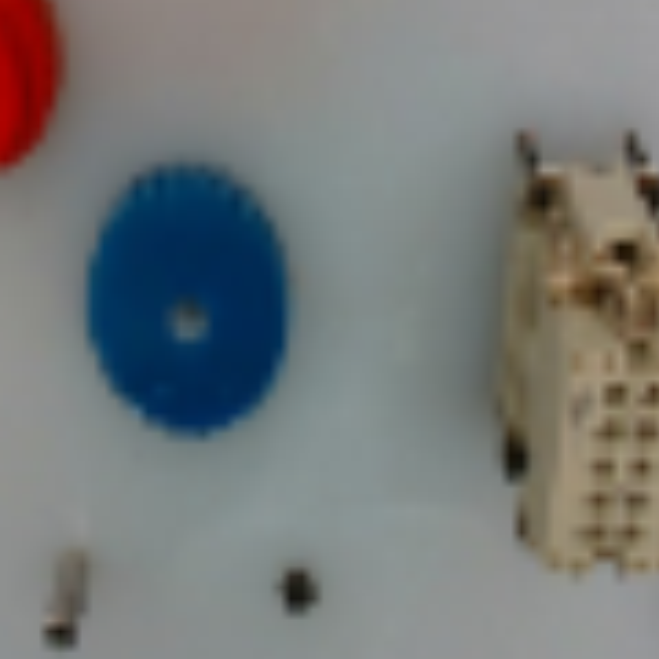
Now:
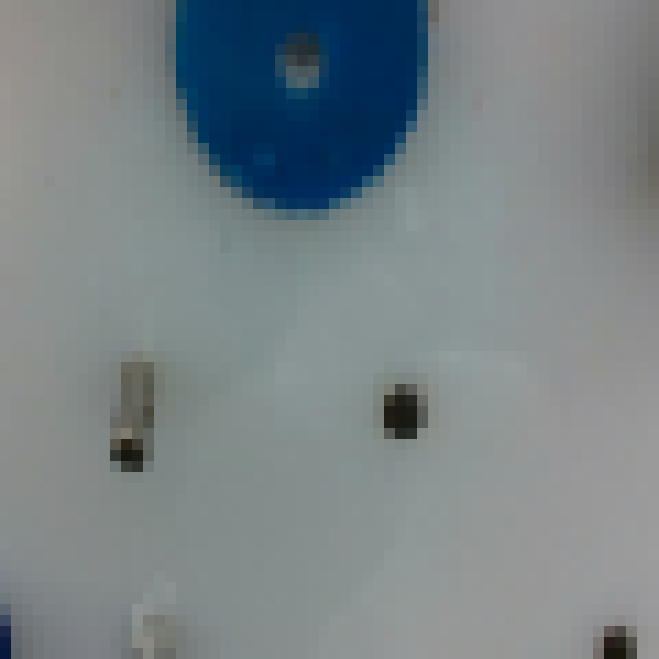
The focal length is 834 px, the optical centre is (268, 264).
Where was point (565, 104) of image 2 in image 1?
out of view
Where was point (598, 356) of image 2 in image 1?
out of view
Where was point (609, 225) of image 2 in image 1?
out of view
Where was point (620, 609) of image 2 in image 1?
out of view
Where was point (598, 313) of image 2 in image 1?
out of view
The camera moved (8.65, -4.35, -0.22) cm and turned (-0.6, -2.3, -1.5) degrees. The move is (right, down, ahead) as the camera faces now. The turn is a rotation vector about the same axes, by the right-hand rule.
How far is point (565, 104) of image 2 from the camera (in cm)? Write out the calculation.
Match in image 1: out of view, so can't triangulate
Depth ≈ 24.4 cm
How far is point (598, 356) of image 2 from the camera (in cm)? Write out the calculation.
Match in image 1: out of view, so can't triangulate
Depth ≈ 26.5 cm
